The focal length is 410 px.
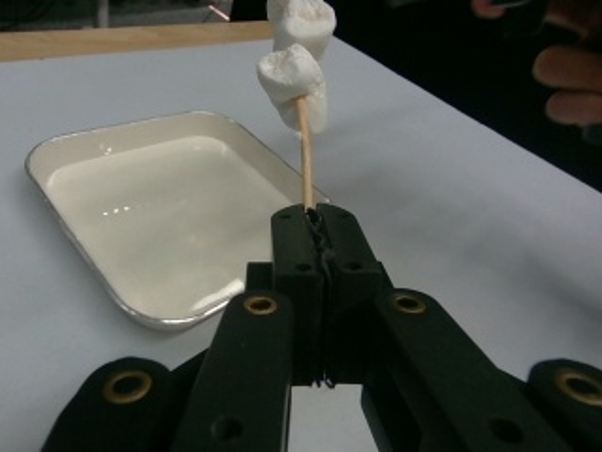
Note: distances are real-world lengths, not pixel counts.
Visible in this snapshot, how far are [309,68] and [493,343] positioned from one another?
8.25 inches

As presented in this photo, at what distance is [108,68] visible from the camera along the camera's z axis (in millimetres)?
344

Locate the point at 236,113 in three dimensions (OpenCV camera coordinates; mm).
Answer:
(-57, -98, 354)

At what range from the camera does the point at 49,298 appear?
0.18m

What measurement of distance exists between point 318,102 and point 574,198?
0.41 m

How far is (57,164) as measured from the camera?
0.24m

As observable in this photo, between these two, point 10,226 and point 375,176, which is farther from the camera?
point 375,176

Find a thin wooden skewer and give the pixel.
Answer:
[305,151]

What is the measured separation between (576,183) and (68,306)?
1.640ft

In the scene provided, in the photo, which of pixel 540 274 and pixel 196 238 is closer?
pixel 196 238

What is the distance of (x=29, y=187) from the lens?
22.6cm

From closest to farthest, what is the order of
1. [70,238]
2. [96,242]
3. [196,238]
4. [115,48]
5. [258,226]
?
[70,238]
[96,242]
[196,238]
[258,226]
[115,48]

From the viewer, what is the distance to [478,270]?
0.30 metres

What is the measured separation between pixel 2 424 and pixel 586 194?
52.0 centimetres

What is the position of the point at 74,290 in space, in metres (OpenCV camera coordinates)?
(-0.110, 0.032, 0.190)

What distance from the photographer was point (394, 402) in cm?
6.8

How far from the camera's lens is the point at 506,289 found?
295mm

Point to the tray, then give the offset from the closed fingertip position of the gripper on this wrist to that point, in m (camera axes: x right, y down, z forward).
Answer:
(61,151), offset (-0.147, -0.053, 0.124)

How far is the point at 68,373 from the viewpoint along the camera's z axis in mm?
163
